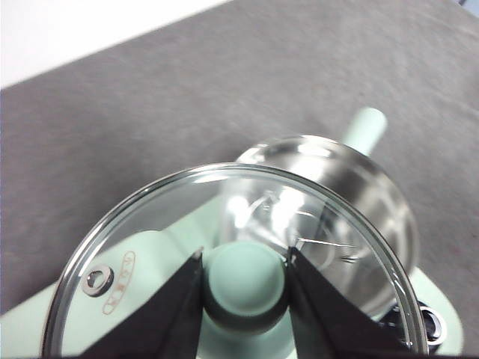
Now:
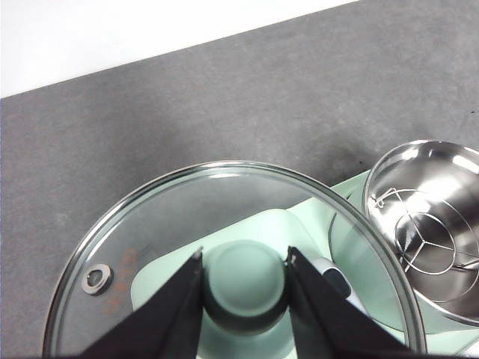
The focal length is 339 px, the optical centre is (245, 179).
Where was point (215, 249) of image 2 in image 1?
moved
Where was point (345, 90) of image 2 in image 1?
[233, 91]
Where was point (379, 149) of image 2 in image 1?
hidden
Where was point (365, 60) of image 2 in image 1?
[252, 56]
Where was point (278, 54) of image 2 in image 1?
[160, 61]
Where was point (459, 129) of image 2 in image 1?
[350, 114]
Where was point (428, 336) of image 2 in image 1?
hidden
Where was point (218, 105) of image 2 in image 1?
[95, 124]
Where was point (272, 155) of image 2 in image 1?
[160, 170]
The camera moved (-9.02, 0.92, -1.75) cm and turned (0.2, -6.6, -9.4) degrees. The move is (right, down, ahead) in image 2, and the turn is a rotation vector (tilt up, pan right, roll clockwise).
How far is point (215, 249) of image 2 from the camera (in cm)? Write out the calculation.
Same point in image 1: it moved, so can't triangulate
Depth ≈ 11.5 cm
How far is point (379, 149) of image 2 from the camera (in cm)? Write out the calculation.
Same point in image 1: hidden, so can't triangulate
Depth ≈ 47.5 cm
